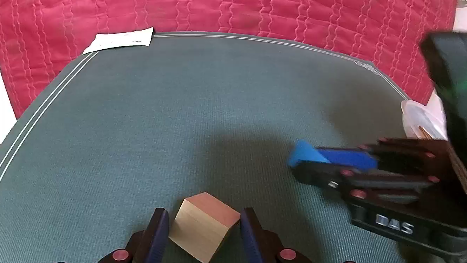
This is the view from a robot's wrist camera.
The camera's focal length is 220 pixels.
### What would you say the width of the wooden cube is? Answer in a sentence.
The span of the wooden cube from edge to edge is 2.9 centimeters.

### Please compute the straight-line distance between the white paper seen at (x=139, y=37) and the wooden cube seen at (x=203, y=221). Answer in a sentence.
The white paper seen at (x=139, y=37) and the wooden cube seen at (x=203, y=221) sit about 43.5 centimeters from each other.

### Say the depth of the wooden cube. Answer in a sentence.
The distance from the camera to the wooden cube comes out to 11.1 centimeters.

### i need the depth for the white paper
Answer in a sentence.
The camera sees the white paper at a depth of 40.1 centimeters.

